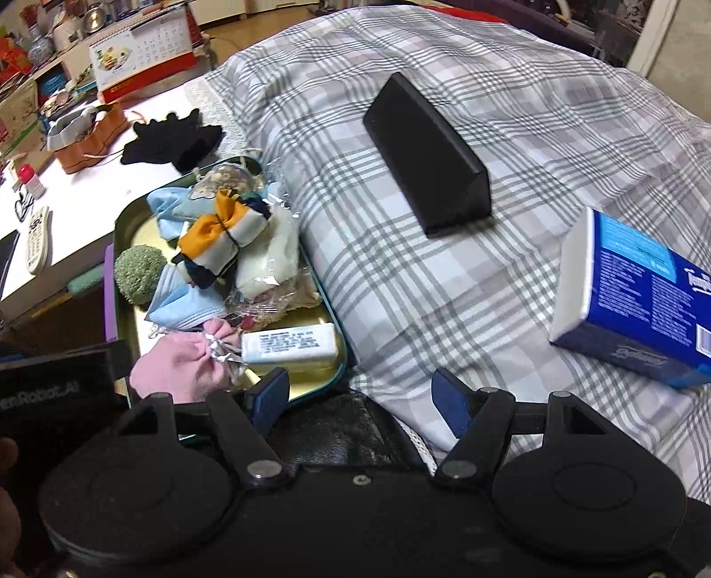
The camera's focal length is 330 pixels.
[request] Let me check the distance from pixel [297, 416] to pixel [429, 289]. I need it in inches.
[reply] ~5.4 inches
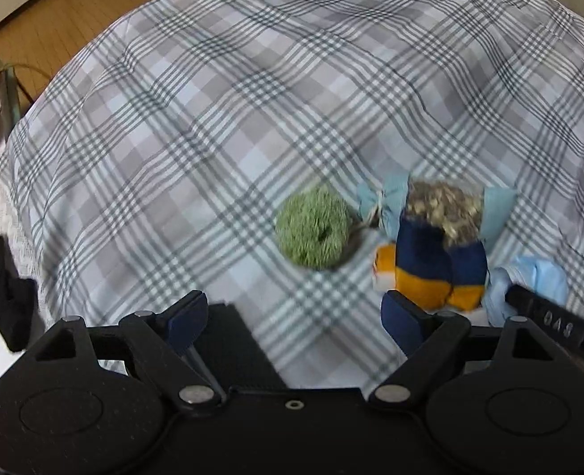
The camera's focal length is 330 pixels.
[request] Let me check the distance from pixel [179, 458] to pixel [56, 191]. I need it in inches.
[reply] ~13.4 inches
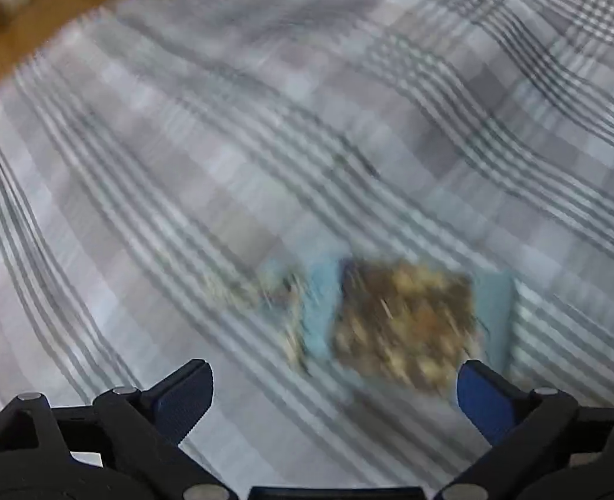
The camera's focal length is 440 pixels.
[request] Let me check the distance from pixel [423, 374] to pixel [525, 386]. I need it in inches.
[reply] ~2.3 inches
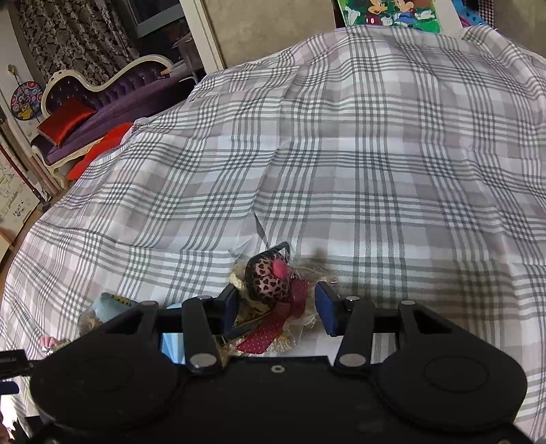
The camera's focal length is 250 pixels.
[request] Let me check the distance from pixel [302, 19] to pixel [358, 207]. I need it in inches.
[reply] ~20.9 inches
